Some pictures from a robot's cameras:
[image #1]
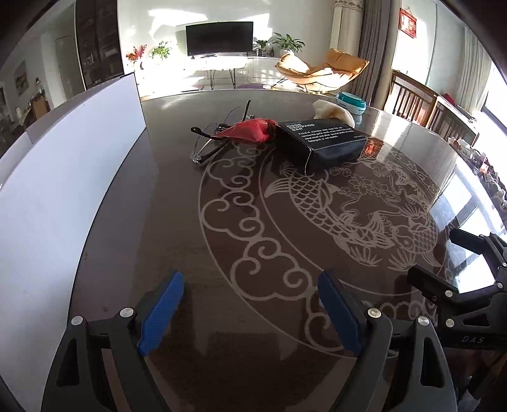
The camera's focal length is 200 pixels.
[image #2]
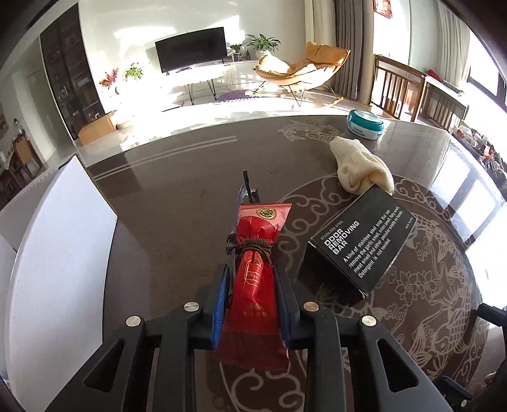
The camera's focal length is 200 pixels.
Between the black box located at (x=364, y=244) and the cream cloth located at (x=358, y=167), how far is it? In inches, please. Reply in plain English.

Approximately 3 inches.

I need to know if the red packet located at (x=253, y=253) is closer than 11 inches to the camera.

yes

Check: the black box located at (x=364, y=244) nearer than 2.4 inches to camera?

no

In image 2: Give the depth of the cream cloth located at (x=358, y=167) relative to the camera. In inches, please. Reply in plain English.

Looks like 7 inches.

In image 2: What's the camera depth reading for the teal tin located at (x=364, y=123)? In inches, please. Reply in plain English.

Roughly 10 inches.

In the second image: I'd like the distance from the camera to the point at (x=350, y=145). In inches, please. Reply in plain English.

About 8 inches from the camera.

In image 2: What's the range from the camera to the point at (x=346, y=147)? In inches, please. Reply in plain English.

8 inches, roughly.

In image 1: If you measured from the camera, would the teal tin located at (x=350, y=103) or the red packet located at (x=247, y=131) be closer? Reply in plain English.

It's the red packet.

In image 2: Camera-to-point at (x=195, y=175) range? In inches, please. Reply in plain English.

I'd estimate 9 inches.

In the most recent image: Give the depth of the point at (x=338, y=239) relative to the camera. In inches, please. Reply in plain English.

I'd estimate 5 inches.

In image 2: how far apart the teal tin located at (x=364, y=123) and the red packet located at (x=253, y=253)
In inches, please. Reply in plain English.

My estimate is 12 inches.

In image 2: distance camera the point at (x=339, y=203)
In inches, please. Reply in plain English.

8 inches.

